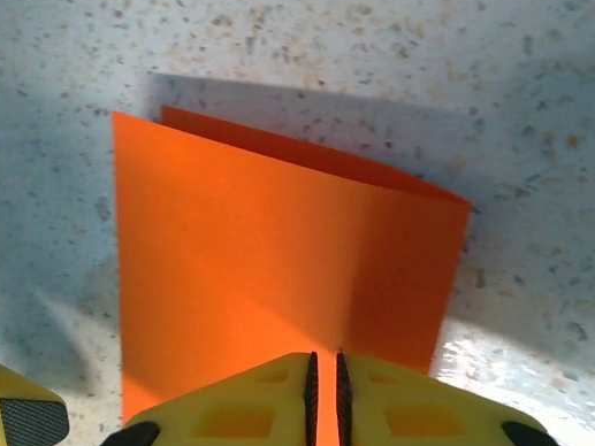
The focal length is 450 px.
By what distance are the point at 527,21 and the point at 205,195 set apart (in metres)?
0.086

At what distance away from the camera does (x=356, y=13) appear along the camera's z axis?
0.100 meters

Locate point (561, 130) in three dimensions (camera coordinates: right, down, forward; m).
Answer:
(0.052, -0.018, 0.085)

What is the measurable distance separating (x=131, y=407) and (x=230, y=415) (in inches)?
4.46

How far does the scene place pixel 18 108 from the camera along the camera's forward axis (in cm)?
16.8

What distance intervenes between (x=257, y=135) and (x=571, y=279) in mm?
81

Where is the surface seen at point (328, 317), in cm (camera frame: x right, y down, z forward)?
(0.8, 2.3, 10.8)

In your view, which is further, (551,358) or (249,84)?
(249,84)

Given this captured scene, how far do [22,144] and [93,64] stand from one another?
0.169 feet

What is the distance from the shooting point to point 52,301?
18.5cm

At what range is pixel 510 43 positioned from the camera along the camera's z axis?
8.6 centimetres

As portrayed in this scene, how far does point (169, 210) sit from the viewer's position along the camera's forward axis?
131 millimetres

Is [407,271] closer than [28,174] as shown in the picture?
Yes

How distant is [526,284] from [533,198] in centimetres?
1.9

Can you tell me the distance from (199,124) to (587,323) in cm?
10.7

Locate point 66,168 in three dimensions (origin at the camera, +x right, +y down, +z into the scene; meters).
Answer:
(-0.082, -0.019, 0.162)

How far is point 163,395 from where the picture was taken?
15.6cm

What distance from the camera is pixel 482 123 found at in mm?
92

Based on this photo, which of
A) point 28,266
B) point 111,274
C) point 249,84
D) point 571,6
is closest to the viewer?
point 571,6

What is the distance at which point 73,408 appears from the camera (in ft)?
0.644

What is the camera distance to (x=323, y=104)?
0.109 m

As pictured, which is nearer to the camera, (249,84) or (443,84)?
(443,84)

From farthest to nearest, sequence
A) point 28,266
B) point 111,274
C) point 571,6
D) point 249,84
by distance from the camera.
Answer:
point 28,266
point 111,274
point 249,84
point 571,6
